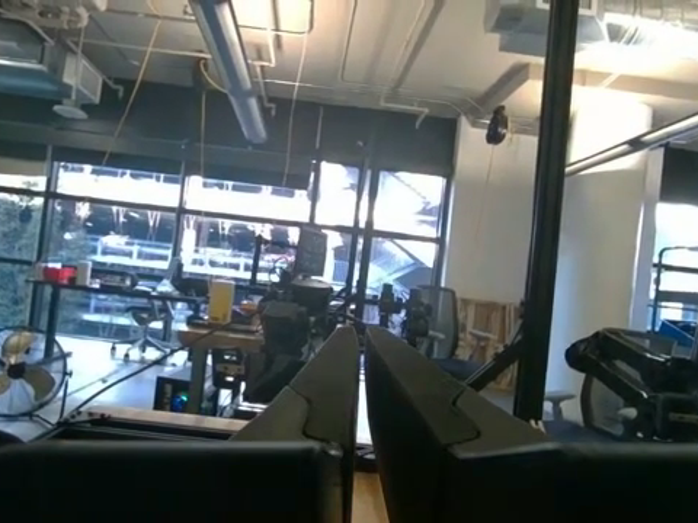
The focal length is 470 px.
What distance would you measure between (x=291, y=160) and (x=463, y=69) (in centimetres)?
188.9

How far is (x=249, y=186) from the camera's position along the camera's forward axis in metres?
4.874

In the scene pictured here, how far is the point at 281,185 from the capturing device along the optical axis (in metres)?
4.913

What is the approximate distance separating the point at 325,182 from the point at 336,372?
4991 mm

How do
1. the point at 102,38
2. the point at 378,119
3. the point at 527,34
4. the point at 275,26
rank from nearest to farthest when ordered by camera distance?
the point at 527,34, the point at 275,26, the point at 102,38, the point at 378,119

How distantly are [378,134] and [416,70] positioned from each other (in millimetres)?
942

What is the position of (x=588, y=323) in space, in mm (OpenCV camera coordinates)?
(2278, 592, 4596)

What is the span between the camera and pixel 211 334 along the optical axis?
2058mm

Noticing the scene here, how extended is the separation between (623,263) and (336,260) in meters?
2.690

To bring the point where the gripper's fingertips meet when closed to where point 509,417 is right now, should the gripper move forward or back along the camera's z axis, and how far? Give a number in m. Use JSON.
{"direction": "back", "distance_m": 0.044}

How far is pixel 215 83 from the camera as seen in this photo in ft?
15.728

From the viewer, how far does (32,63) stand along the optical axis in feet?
13.171

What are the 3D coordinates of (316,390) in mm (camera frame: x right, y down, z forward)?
(-5, 20, 72)

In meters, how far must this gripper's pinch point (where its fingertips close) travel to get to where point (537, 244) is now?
0.741

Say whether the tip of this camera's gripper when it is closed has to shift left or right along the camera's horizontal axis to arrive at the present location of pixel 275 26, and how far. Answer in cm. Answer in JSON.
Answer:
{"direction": "left", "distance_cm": 60.5}

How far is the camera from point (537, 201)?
794mm

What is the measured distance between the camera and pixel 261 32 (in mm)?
3917

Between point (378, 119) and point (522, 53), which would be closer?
point (522, 53)

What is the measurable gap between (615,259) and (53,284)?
16.948ft

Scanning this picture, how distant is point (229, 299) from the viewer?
2.395 m

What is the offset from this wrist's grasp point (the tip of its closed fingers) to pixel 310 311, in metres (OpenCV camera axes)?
(-0.059, 0.050, 0.547)

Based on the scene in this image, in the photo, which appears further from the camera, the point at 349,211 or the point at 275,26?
the point at 349,211

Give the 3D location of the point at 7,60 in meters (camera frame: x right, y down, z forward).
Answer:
(-3.036, -1.794, 4.009)

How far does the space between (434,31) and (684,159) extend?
307.6 centimetres

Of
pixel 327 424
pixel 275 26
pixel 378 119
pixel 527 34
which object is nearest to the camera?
pixel 327 424

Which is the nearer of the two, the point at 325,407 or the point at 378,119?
the point at 325,407

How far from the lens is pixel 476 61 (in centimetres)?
404.8
